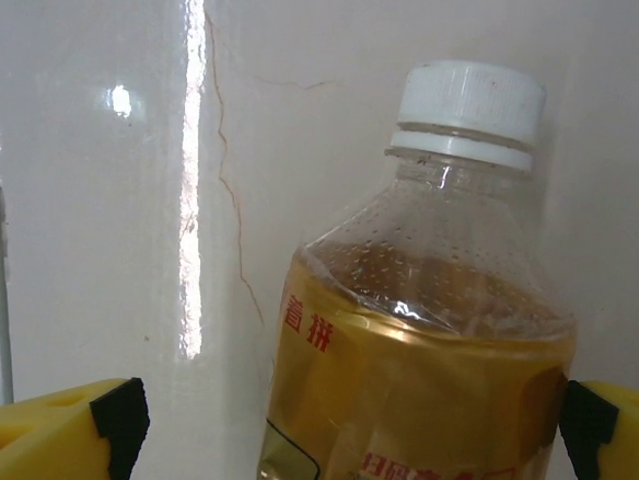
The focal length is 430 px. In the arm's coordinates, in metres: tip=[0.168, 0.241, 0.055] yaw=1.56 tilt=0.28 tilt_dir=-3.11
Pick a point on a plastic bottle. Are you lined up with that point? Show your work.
Plastic bottle: at (427, 346)
Where the gripper would land: (354, 401)
Gap right in the picture: about 0.012 m
Gap up in the picture: about 0.020 m
Picture right, in the arm's axes = (cos(yaw), sin(yaw)) = (cos(1.56), sin(1.56)) = (0.011, 1.000)
Picture up, in the arm's axes = (-sin(yaw), cos(yaw)) = (-1.000, 0.011)
Move = gap right * picture right + gap up * picture up = 0.012 * (0.011, 1.000) + 0.020 * (-1.000, 0.011) = (-0.020, 0.012) m
New position = tip + move = (0.168, 0.241) + (-0.020, 0.012) = (0.148, 0.253) m
Distance to move = sqrt((-0.020)^2 + 0.012^2) = 0.023 m
Lined up (within 0.02 m)? 0.023 >= 0.02, so no
